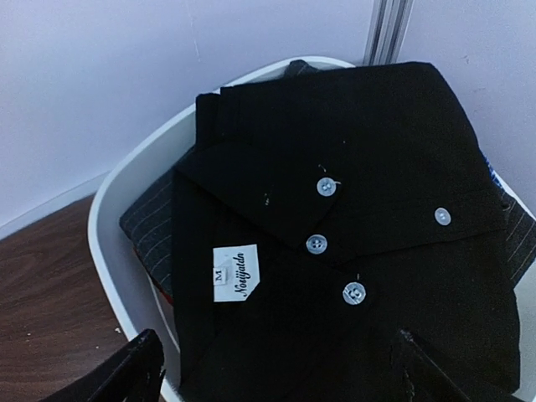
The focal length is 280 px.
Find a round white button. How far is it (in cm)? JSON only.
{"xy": [316, 243], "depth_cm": 15.0}
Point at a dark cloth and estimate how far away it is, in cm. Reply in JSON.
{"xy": [386, 130], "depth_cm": 17.8}
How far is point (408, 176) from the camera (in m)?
0.161
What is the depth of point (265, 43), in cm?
25.9
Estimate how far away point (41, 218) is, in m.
0.282
